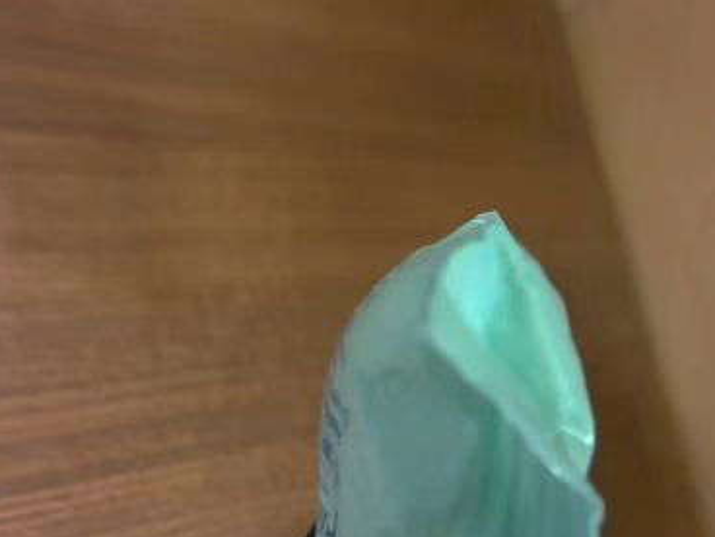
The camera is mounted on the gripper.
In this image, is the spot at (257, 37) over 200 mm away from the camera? Yes
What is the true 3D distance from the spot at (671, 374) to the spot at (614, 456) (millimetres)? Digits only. 66
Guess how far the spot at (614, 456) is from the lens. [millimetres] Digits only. 317
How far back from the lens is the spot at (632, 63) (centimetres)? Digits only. 35
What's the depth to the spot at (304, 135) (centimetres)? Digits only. 28
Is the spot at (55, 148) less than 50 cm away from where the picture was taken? Yes
